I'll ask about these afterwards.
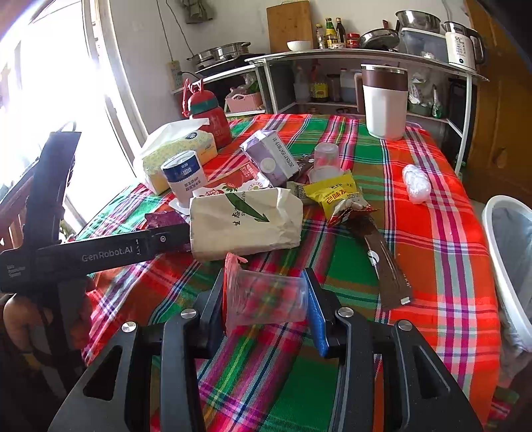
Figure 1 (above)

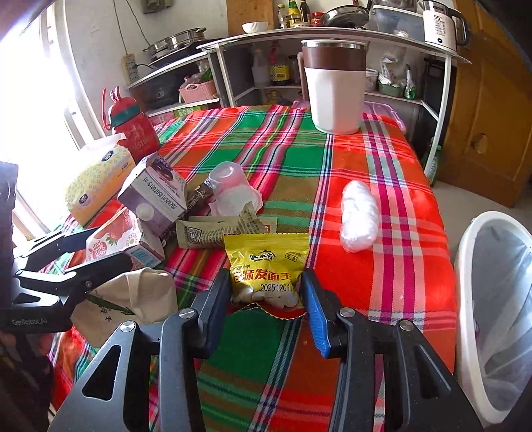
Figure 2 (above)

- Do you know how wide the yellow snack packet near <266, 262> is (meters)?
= 0.041
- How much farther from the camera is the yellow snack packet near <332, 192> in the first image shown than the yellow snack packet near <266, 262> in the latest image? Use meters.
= 0.060
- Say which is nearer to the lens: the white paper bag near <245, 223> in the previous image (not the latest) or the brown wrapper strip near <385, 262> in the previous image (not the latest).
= brown wrapper strip
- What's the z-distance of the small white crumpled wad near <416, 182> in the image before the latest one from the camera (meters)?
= 0.161
